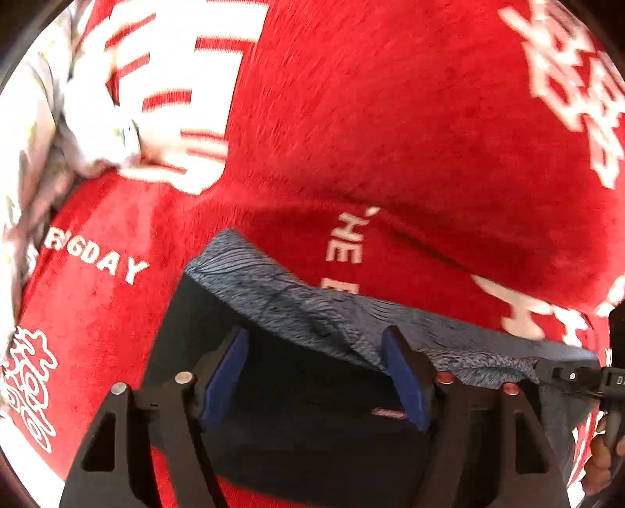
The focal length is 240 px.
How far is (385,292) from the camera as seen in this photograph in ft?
0.692

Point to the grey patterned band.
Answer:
(313, 312)

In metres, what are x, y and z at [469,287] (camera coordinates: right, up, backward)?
(0.168, -0.023, -0.221)

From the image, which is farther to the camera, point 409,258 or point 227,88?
point 409,258

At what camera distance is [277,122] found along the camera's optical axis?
163mm

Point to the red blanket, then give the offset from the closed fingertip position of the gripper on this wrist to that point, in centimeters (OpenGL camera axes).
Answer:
(390,136), offset (5.8, 13.2, -2.6)

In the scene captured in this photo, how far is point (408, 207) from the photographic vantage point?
0.646ft

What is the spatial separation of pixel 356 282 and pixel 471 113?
17.2 centimetres

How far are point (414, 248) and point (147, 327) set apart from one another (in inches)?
10.05

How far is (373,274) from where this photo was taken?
0.214m

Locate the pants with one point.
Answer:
[313,422]

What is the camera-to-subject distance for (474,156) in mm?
143

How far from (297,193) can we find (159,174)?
167 mm

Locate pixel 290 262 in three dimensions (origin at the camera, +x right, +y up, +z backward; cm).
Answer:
(-2.1, 0.3, -20.9)

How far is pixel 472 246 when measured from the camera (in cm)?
20.3

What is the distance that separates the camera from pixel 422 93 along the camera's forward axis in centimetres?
12.3

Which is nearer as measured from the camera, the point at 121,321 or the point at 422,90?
the point at 422,90

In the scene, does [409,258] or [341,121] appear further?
[409,258]

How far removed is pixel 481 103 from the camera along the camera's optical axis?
0.110m

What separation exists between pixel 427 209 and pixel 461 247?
5.8 cm
